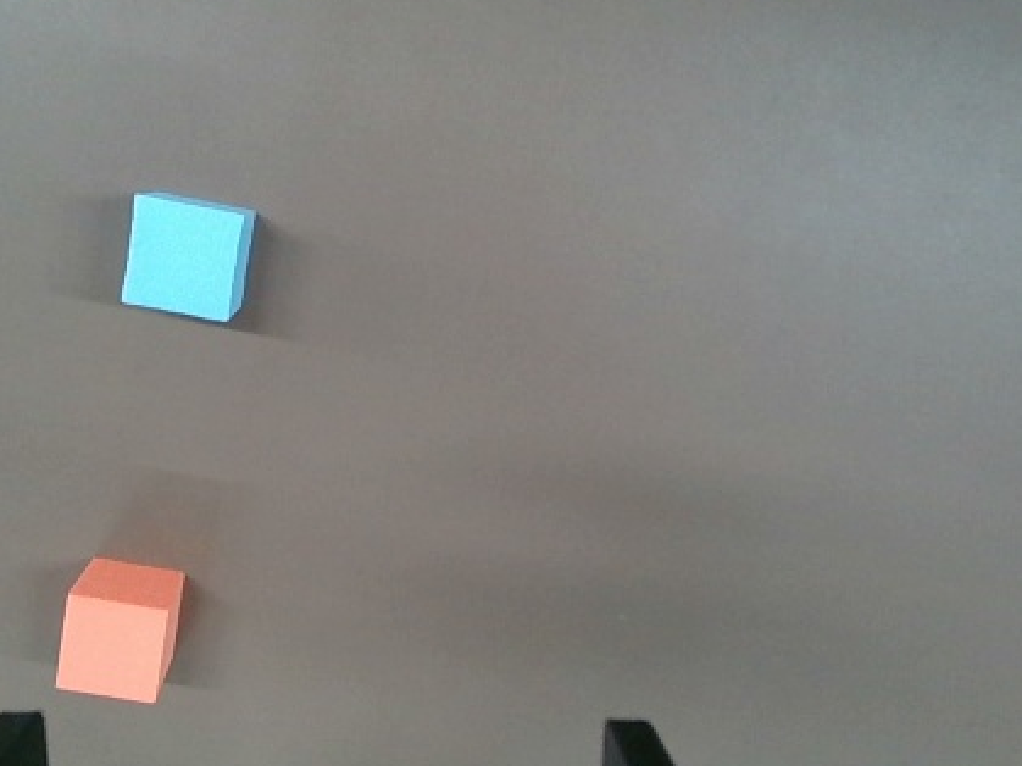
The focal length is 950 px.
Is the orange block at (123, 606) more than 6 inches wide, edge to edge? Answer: nope
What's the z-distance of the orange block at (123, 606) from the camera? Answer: approx. 21.9 inches
